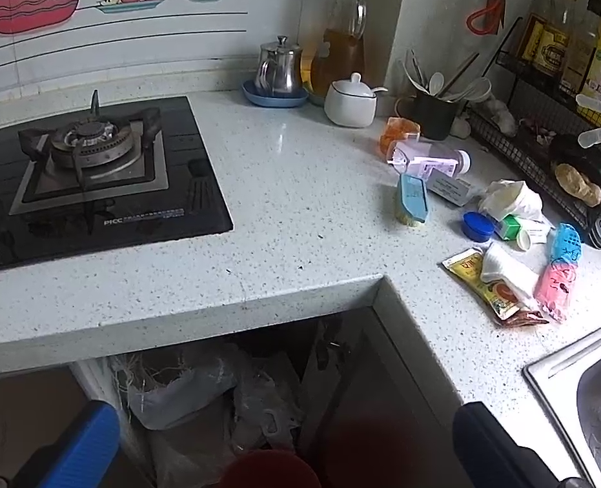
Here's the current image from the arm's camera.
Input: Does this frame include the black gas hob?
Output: yes
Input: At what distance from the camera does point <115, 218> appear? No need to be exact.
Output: I'd say 420 millimetres.
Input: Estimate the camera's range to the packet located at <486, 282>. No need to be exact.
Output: That's 417 millimetres.
